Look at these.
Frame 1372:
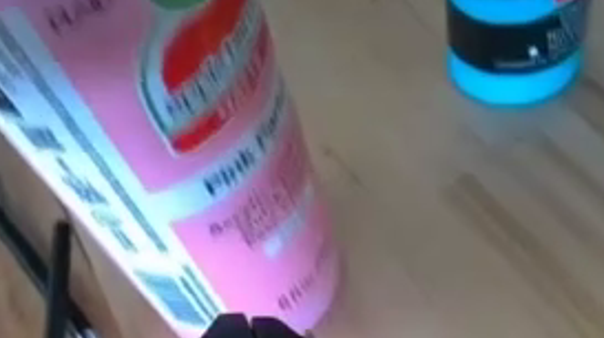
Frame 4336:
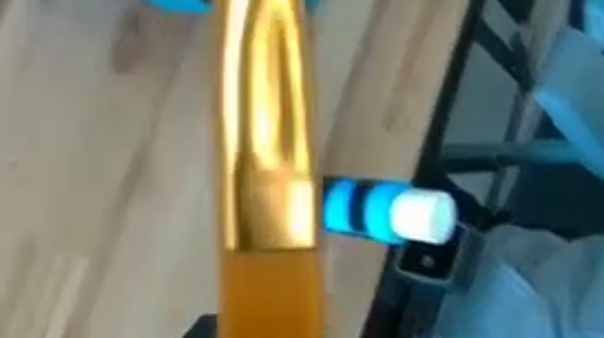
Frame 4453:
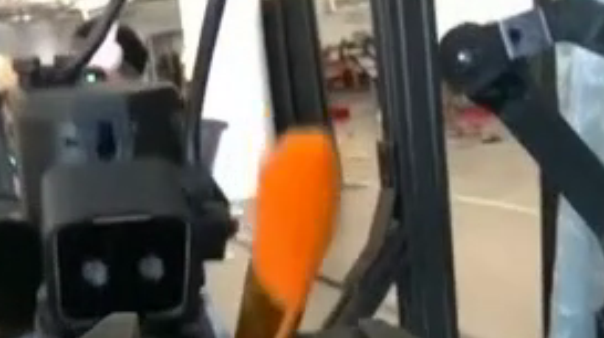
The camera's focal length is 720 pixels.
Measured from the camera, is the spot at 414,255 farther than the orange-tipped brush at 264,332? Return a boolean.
true

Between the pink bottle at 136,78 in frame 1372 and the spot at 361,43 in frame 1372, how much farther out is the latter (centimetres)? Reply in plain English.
Something like 13.5cm.

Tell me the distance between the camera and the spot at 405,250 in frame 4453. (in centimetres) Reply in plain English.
52.5cm from the camera.

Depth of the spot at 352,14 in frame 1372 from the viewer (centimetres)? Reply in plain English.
23.9cm.

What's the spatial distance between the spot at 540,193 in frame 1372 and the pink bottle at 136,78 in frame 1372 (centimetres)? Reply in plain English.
Around 12.4cm, point to point.

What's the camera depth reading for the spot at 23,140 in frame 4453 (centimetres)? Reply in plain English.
Close to 27.0cm.

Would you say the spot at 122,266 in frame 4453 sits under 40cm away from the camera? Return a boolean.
true

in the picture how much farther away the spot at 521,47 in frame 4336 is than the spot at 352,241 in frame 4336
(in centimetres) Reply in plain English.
About 191.0cm.

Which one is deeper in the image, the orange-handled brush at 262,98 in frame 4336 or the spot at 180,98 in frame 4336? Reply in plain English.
Looks like the spot at 180,98 in frame 4336.

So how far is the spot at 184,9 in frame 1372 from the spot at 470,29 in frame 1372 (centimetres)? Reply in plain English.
About 11.0cm apart.

